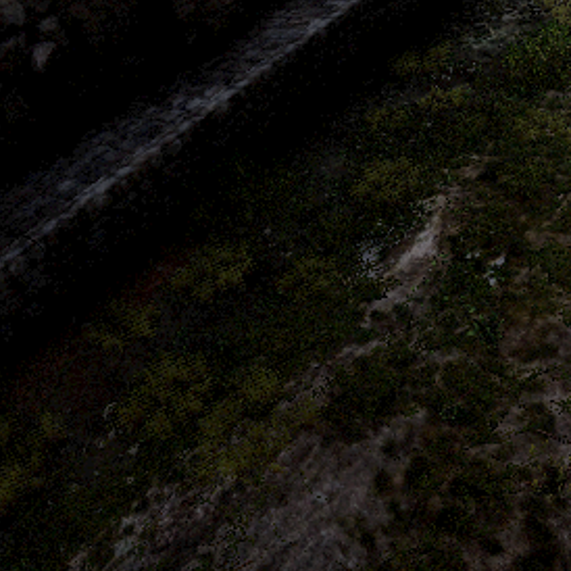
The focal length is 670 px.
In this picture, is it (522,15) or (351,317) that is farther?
(522,15)

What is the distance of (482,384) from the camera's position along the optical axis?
195 inches

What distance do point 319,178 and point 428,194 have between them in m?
1.45

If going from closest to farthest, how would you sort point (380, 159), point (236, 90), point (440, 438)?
1. point (440, 438)
2. point (380, 159)
3. point (236, 90)

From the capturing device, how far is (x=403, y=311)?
19.3 feet

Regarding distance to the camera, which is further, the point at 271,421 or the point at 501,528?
the point at 271,421

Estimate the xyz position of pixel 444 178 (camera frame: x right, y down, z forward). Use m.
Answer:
(1.73, -1.18, 7.19)

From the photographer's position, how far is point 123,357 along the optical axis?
647 centimetres

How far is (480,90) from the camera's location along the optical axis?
344 inches

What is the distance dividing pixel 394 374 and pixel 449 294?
108 centimetres

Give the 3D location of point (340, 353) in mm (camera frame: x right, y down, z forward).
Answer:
(466, 557, 5669)

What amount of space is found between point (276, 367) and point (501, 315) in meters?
1.92

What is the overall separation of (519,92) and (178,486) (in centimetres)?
633

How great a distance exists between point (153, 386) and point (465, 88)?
5.89 m

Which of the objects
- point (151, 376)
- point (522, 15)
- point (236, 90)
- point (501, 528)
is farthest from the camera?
point (522, 15)

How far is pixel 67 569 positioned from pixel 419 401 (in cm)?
283

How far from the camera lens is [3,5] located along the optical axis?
7.67m

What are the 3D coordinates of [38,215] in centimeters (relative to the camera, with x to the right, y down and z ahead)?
(-274, -79, 737)

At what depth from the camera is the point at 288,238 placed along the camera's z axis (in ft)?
23.6

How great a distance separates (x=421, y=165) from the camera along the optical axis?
7.65 m

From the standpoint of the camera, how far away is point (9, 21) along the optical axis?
25.5ft

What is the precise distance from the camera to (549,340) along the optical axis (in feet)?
17.3

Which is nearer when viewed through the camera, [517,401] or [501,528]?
[501,528]
